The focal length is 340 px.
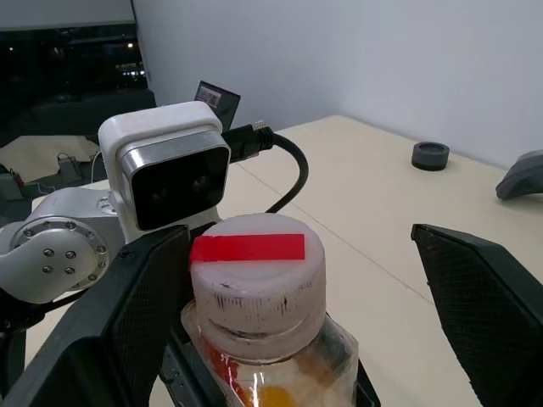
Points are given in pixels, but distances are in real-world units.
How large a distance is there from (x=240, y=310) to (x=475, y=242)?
57 millimetres

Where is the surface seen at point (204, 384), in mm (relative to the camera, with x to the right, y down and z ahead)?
(-19, 57, 103)

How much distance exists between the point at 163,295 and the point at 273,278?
1.05 inches

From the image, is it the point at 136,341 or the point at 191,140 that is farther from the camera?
the point at 191,140

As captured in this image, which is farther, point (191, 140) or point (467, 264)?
point (191, 140)

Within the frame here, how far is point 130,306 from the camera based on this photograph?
0.208ft

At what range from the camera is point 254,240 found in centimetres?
9.0

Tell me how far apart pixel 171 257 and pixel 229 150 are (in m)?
0.059

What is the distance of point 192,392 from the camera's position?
0.104 meters

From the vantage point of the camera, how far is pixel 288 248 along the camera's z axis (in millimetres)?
86

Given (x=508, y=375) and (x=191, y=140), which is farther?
(x=191, y=140)

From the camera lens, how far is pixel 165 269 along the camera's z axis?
0.082 metres

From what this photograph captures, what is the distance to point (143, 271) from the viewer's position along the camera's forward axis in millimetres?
70

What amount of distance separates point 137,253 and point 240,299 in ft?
0.084

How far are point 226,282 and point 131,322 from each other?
0.076ft

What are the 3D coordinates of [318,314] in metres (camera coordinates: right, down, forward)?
(0.014, 0.029, 0.086)

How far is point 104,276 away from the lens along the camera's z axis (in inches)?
2.69

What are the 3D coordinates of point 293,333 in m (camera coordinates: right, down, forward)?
(0.007, 0.033, 0.083)

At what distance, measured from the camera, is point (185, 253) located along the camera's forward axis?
96 millimetres

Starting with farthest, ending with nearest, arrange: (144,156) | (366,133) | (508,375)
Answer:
(366,133)
(144,156)
(508,375)

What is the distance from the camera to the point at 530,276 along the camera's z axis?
0.219 feet

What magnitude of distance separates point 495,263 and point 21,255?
0.219 meters

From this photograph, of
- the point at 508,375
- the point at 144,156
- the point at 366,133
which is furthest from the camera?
the point at 366,133
